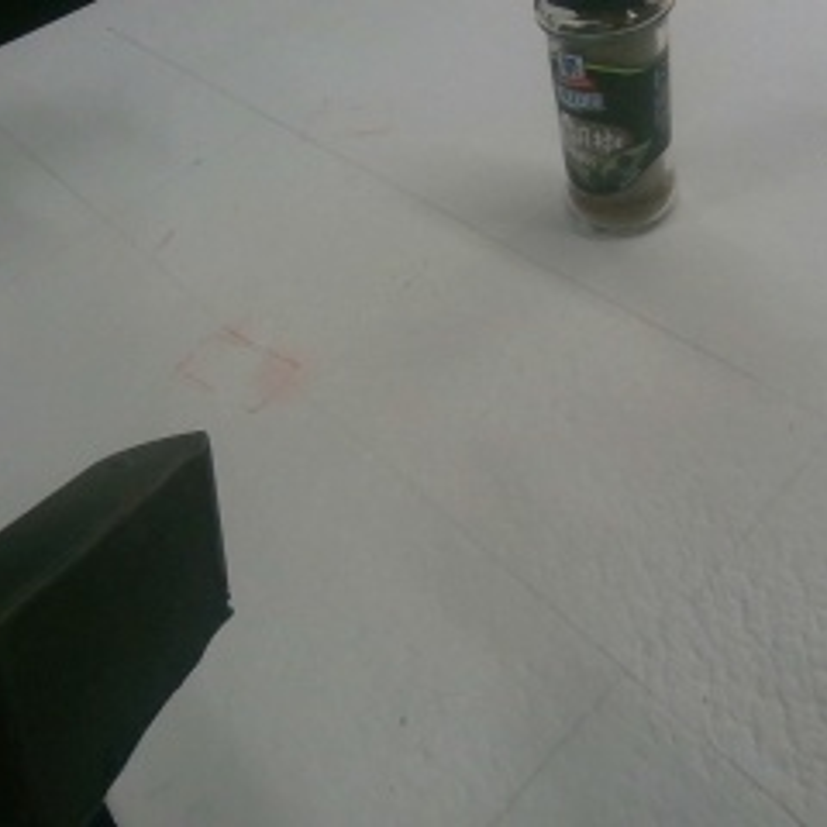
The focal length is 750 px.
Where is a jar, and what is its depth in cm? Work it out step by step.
Position in the image: (618, 118)
Edges: (559, 117), (670, 117)
Span in pixels = 670 − 559 = 111 px
True span ≈ 3.6 cm
Depth = focal length × true span / span in pixels = 750 × 3.6 / 111 = 24.3 cm
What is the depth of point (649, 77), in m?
0.230
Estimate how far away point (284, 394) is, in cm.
25.4
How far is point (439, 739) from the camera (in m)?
0.179
